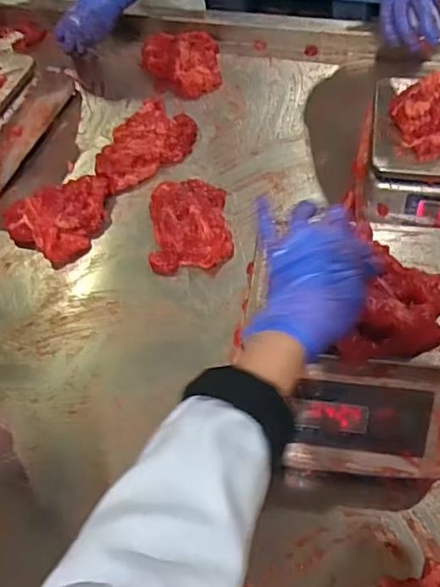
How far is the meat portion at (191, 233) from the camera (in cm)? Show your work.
Endpoints: (174, 181), (174, 275)
True span ≈ 13.3 cm
Apparent span = 275 - 181 = 94 px
Focal length ≈ 550 px
Distance from the camera = focal length × true span / apparent span = 550 × 13.3 / 94 = 77.8 cm
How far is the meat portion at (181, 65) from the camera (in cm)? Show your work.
Endpoints: (141, 65), (219, 65)
True span ≈ 14.0 cm
Apparent span = 219 - 141 = 78 px
Distance from the camera = focal length × true span / apparent span = 550 × 14.0 / 78 = 98.7 cm
